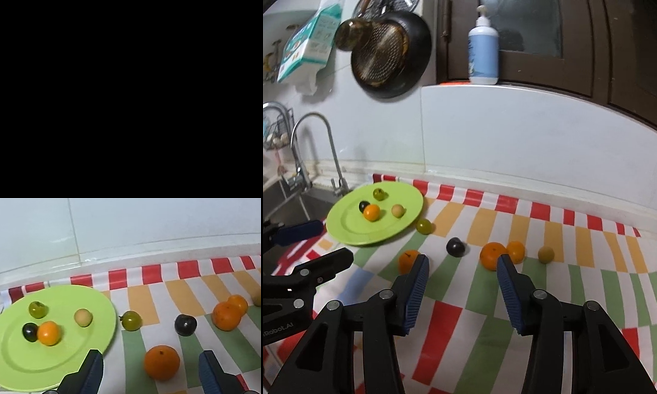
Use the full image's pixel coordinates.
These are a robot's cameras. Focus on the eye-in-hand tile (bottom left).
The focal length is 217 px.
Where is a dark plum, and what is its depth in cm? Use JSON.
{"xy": [185, 325], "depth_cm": 28.3}
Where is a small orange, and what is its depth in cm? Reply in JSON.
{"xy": [48, 332], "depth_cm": 27.0}
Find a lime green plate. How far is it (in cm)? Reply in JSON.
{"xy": [19, 363], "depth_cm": 25.2}
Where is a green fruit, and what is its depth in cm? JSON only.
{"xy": [131, 320], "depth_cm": 29.7}
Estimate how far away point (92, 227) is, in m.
0.368
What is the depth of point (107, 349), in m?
0.279
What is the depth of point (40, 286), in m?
0.381
